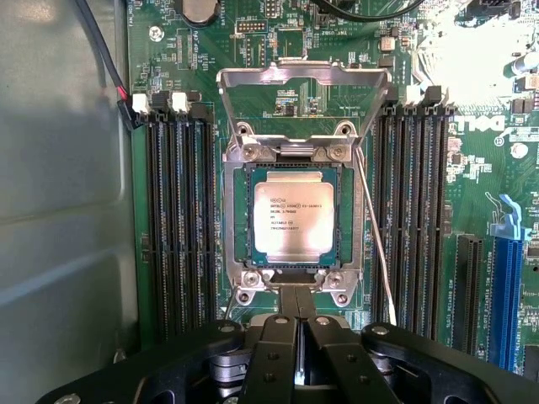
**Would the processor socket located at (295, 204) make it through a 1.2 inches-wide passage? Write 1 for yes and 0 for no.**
0

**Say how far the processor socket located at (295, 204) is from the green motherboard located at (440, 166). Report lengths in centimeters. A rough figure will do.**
roughly 8 centimeters

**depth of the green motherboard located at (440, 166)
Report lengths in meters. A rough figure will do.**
Estimated at 0.18 meters.

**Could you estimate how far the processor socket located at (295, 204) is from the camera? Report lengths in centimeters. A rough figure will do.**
Its depth is about 18 centimeters.

